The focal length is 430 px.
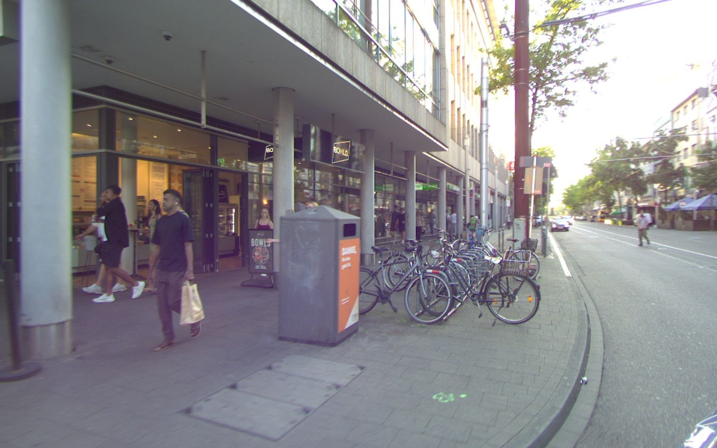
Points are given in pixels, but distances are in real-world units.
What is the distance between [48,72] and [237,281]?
568 centimetres

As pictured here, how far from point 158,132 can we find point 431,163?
12622 mm

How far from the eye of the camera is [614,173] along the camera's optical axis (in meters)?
68.3

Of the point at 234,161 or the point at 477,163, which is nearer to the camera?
the point at 234,161

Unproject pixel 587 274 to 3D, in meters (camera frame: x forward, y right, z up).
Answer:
(11.23, 6.06, -1.28)

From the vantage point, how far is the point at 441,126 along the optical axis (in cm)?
1478

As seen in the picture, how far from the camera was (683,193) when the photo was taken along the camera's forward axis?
52041mm

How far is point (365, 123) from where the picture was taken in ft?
38.7

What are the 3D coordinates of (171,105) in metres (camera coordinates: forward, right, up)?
(9.71, -4.24, 2.59)

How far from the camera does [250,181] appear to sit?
14102mm

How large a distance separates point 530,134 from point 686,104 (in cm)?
6105

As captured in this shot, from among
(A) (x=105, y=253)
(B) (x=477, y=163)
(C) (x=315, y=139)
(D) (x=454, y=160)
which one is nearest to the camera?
(A) (x=105, y=253)

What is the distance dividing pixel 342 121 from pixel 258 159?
2.46m

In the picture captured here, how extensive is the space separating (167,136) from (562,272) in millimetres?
12416

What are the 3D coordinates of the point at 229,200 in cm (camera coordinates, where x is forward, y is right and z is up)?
(1771, -530, 92)

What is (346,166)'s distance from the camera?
10.5m

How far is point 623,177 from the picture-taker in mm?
68935

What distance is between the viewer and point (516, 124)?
14706mm

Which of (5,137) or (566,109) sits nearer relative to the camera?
(5,137)

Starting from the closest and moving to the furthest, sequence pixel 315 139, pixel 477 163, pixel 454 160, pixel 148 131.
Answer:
pixel 315 139 → pixel 148 131 → pixel 454 160 → pixel 477 163

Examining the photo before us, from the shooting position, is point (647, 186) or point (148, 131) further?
point (647, 186)

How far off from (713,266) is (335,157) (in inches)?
447

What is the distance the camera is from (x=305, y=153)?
9.04m
